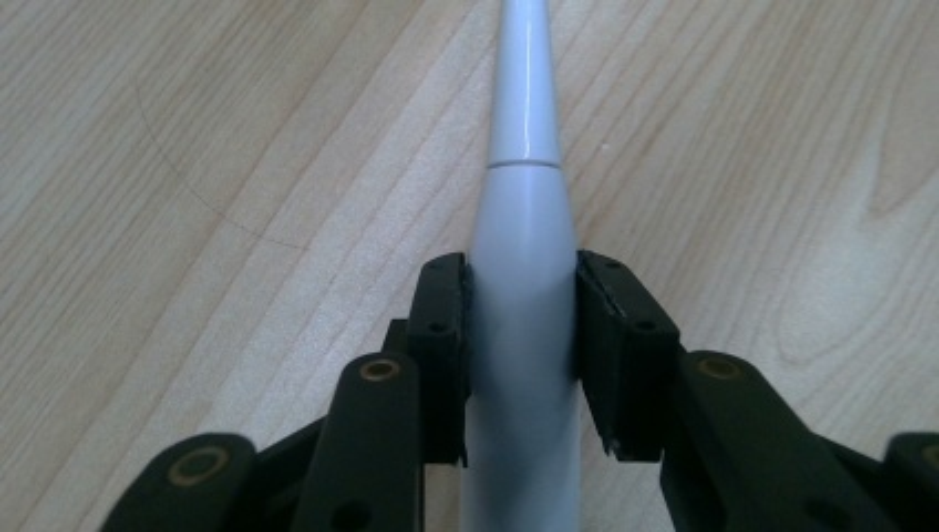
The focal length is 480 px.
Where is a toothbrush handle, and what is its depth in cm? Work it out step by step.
Position in the image: (521, 333)
Edge pixels: (470, 264), (574, 268)
Size in pixels = √((574 − 470)² + (268 − 264)²) = 104 px
True size ≈ 2.0 cm
Distance = focal length × true size ÷ size in pixels = 480 × 2.0 ÷ 104 = 9.2 cm
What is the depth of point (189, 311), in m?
0.114
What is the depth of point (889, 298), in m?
0.117
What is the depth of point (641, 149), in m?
0.116
